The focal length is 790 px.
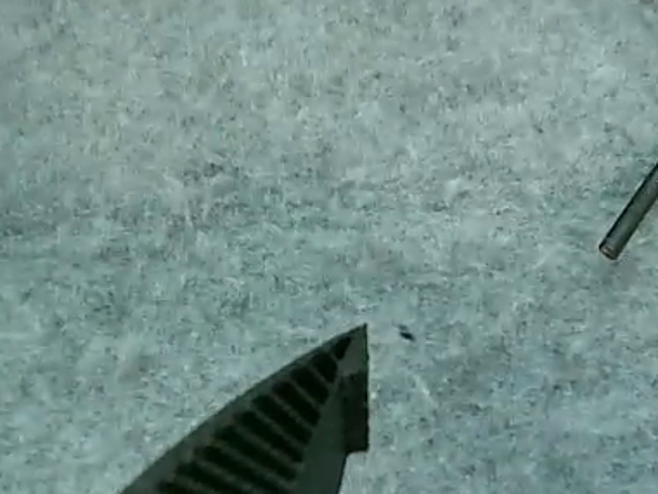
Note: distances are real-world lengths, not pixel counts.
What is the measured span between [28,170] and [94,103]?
0.025 m

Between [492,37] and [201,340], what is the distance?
0.111m

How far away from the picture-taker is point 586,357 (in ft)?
0.639

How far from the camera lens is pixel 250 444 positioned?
0.104 meters

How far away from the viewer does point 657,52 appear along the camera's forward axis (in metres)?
0.200

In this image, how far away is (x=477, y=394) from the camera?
7.79 inches

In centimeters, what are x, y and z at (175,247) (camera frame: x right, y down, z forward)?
(-4.0, 0.0, 21.2)

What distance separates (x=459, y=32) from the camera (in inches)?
8.20

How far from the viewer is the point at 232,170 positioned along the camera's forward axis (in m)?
0.213

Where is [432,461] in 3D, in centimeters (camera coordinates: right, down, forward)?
(2.6, 5.4, 19.8)

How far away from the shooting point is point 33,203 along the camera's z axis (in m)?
0.219

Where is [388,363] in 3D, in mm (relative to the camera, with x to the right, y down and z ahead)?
(15, 30, 202)

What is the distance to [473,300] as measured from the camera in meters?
0.200

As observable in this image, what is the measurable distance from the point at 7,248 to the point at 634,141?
0.168 m

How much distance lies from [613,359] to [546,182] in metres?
0.048

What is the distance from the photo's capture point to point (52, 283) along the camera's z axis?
0.216m

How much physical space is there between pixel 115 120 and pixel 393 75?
77 mm

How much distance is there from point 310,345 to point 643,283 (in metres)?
0.086
